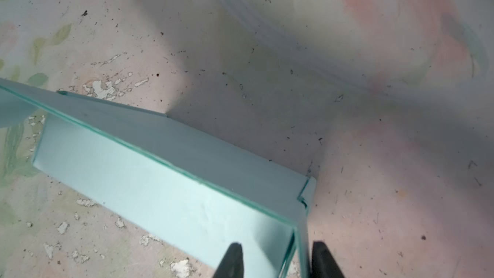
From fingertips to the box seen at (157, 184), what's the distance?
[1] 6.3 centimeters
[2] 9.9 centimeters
[1]
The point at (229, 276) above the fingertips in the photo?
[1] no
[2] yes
[1]
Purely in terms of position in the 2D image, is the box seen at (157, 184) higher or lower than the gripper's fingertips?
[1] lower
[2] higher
[2]
